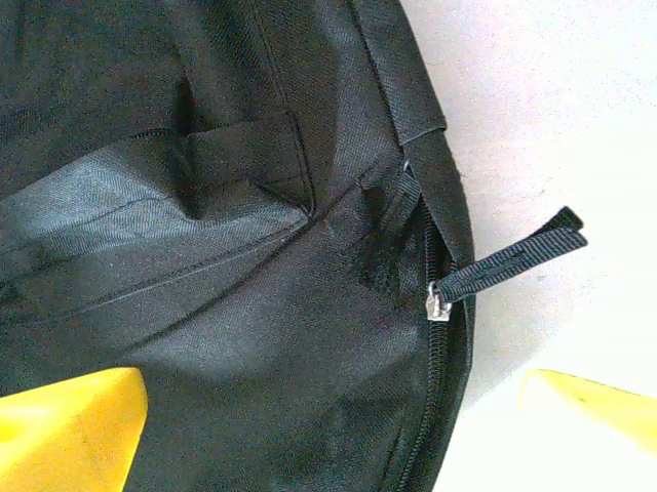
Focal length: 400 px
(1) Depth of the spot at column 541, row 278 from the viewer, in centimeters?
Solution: About 19.0 cm.
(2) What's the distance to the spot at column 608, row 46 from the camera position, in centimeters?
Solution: About 18.0 cm.
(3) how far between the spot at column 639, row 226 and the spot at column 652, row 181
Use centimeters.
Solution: About 2.0 cm.
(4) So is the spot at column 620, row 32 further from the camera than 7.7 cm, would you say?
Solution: Yes.
